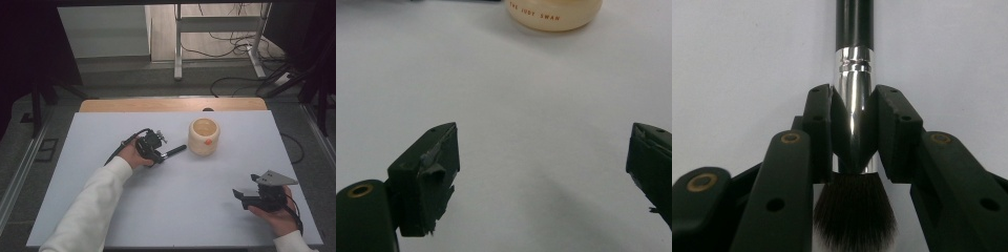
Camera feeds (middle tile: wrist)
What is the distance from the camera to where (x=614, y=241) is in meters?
0.118

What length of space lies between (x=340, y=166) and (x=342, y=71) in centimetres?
10.0

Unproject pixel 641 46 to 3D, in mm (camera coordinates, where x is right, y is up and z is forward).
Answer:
(133, 77, 210)

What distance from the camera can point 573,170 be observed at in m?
0.142

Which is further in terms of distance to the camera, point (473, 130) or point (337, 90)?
point (337, 90)

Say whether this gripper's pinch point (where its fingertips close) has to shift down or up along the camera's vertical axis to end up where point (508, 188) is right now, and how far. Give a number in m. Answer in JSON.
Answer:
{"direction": "down", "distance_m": 0.031}

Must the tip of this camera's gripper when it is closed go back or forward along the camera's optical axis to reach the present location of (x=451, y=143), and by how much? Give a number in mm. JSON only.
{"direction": "back", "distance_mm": 19}

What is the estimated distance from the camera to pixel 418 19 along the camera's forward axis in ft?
0.838

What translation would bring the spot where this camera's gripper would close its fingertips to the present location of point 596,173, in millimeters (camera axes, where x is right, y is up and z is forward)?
(41, -24, 29)

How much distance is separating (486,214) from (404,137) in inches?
3.17

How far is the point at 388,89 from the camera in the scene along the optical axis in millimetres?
194

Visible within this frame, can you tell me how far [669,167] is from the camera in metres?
0.067

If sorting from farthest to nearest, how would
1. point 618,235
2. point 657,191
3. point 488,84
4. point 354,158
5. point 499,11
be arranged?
point 499,11, point 488,84, point 354,158, point 618,235, point 657,191

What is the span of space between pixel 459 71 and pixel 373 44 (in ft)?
0.323

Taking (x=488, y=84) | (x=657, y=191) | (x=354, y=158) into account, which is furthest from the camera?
(x=488, y=84)

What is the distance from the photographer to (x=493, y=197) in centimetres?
13.6

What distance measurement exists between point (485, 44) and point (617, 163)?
0.520ft

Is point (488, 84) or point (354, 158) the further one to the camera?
point (488, 84)

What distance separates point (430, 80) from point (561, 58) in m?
0.116

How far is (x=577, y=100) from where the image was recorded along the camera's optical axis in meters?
0.175

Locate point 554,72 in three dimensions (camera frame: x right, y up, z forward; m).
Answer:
(0.043, 0.047, 0.195)

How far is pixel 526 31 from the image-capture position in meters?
0.232

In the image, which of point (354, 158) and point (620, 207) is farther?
point (354, 158)

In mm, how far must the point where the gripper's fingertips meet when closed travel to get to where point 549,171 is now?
41

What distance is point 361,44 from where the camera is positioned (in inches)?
9.15

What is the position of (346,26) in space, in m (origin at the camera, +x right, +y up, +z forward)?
(-0.164, 0.104, 0.252)
